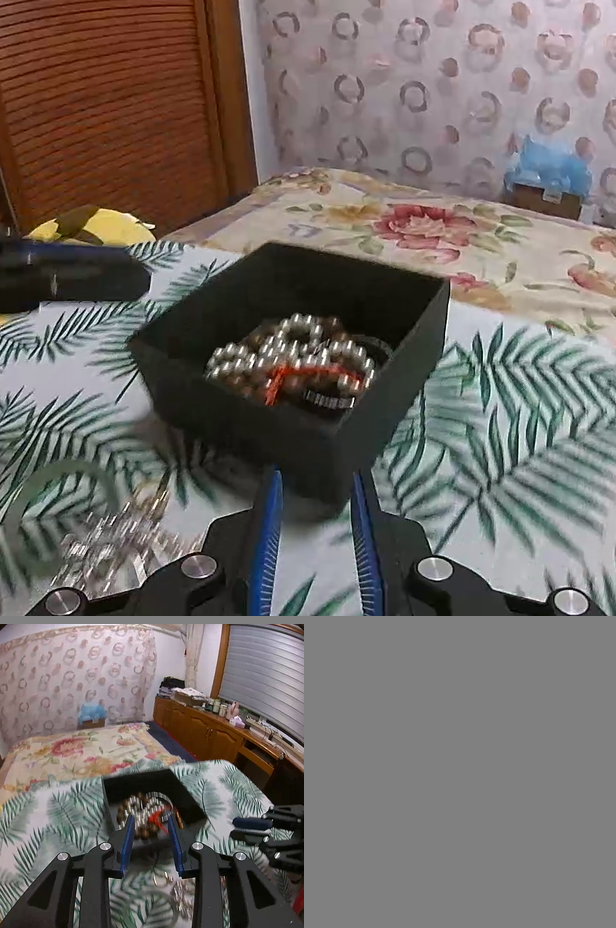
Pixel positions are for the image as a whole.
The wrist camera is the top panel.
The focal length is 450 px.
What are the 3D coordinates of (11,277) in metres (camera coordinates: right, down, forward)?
(-0.093, -0.013, 0.118)

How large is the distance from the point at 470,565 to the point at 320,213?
115.0 centimetres

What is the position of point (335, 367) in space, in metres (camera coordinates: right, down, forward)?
(0.015, 0.032, 0.239)

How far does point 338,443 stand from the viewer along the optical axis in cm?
15.9

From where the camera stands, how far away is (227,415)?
0.632ft

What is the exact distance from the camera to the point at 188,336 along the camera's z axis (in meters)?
0.256

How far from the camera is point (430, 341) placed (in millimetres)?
231

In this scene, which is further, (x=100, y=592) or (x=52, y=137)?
(x=52, y=137)

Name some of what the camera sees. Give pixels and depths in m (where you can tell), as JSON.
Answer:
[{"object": "black box", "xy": [319, 434], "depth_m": 0.159}, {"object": "pearl necklace", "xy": [275, 347]}, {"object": "loose jewelry", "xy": [115, 535], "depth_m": 0.180}, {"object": "palm-print bench", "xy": [572, 463], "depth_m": 0.189}]

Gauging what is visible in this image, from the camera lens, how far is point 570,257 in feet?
3.253

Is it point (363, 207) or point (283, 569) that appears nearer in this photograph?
point (283, 569)

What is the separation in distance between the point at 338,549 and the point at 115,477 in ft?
0.414

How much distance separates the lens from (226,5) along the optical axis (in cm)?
175.5

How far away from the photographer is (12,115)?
723mm

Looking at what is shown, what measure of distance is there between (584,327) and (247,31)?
209.9 cm

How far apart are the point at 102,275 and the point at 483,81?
2.022 m

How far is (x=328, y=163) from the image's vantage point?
88.35 inches

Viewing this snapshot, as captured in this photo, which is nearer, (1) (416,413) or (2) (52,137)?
(1) (416,413)
